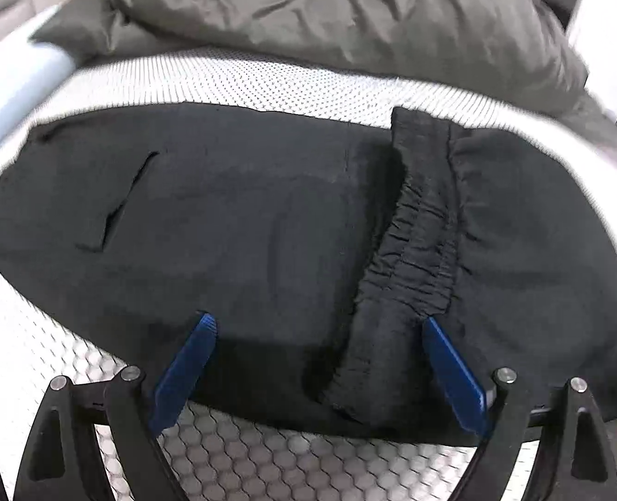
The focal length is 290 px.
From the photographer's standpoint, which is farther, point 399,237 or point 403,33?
point 403,33

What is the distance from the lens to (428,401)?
0.112m

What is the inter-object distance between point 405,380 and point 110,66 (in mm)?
619

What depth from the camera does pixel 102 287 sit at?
13.7 cm

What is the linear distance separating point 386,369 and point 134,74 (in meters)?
0.496

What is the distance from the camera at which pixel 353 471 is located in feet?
0.370

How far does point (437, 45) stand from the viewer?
0.327 meters

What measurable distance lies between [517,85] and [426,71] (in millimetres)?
187

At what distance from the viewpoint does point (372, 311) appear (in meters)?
0.129

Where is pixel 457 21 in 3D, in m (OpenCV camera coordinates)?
(0.228, -0.353, 0.289)

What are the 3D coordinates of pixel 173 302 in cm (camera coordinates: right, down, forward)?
(-7.1, 2.8, 13.8)

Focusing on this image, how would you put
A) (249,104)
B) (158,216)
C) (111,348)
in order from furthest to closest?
1. (249,104)
2. (158,216)
3. (111,348)

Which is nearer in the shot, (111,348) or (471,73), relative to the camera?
(111,348)

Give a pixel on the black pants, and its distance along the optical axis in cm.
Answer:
[243,223], 16.3 cm

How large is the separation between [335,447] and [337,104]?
0.338 metres

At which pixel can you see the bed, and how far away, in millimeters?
(279, 478), 107 millimeters

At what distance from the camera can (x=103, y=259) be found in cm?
14.5

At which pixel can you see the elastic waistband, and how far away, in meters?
(413, 242), 0.146 meters

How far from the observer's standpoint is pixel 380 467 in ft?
0.377

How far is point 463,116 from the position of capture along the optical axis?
0.348m
